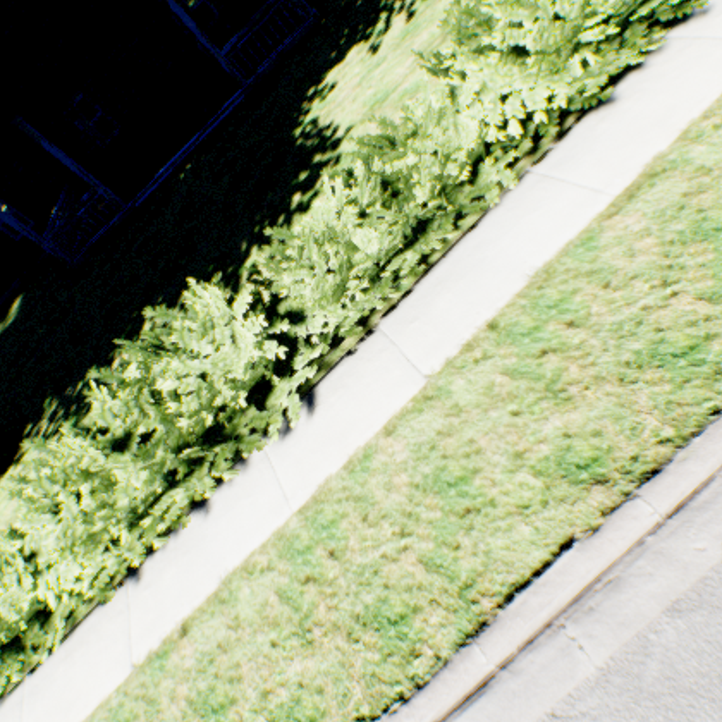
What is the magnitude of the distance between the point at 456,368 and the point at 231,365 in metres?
2.40

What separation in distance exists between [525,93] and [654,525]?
421 centimetres

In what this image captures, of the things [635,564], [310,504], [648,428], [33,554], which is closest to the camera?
[635,564]

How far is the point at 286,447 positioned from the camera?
18.6ft

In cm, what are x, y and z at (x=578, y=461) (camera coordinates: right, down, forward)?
(144, 67, 371)

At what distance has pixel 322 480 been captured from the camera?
510 cm

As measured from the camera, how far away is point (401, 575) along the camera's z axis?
4058 millimetres

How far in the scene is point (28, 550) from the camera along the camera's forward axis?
20.7ft

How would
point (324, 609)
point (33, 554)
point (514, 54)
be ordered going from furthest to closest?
point (33, 554) > point (514, 54) > point (324, 609)

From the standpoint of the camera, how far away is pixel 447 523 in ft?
13.3

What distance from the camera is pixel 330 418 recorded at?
5495 millimetres

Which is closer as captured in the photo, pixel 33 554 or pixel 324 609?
pixel 324 609

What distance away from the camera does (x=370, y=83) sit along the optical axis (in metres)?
9.96

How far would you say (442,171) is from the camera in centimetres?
562

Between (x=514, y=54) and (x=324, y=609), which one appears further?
(x=514, y=54)

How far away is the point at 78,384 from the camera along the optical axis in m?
11.0

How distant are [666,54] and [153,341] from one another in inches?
232

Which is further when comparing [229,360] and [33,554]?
[33,554]

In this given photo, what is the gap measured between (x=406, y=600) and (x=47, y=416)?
983cm

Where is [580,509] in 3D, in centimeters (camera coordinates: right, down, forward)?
(138, 95, 354)

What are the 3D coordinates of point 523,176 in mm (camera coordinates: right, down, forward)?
(1658, -1897, 5699)

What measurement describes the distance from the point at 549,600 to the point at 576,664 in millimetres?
350

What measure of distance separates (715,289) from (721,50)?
267 centimetres
